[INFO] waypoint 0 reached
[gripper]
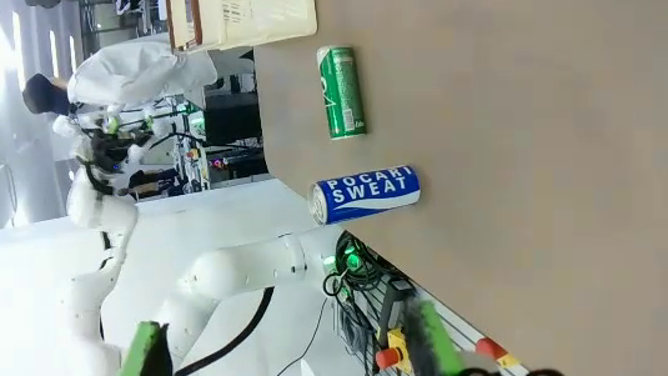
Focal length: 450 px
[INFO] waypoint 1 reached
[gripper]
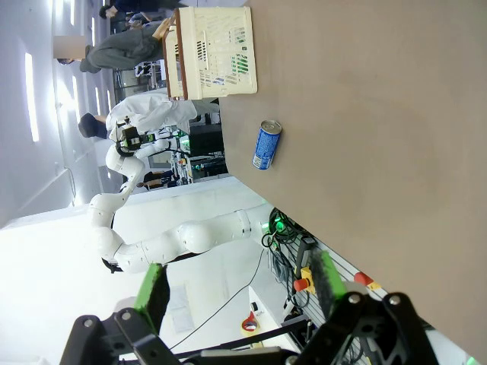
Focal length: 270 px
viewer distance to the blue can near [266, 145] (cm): 66.1
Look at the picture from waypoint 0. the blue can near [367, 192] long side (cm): 13.8
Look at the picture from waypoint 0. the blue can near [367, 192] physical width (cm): 5.1
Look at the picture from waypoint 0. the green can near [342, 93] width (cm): 5.6
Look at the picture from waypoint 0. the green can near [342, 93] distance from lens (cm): 61.1
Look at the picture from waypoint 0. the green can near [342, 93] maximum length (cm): 12.9
